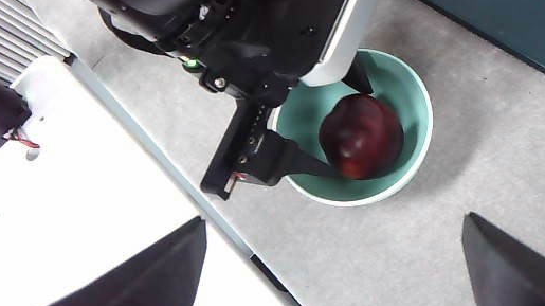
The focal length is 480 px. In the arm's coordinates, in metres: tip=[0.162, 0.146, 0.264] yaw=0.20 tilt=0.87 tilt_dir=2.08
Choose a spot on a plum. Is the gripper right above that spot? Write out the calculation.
Plum: pixel (360, 136)
Going straight down, the gripper lands at: (451, 303)
Error right in the picture ~ -0.043 m
Error up in the picture ~ 0.102 m
Picture right, in the arm's axes = (cos(yaw), sin(yaw)) = (cos(0.20), sin(0.20)) = (0.980, 0.199)
Picture up, in the arm's axes = (-sin(yaw), cos(yaw)) = (-0.199, 0.980)
Move = error right * picture right + error up * picture up = -0.043 * (0.980, 0.199) + 0.102 * (-0.199, 0.980) = (-0.062, 0.091) m
Goal = tip + move = (0.162, 0.146) + (-0.062, 0.091) = (0.100, 0.237) m
Length of the move = sqrt((-0.062)**2 + 0.091**2) = 0.110 m
Lined up (within 0.02 m)? 0.110 >= 0.02, so no
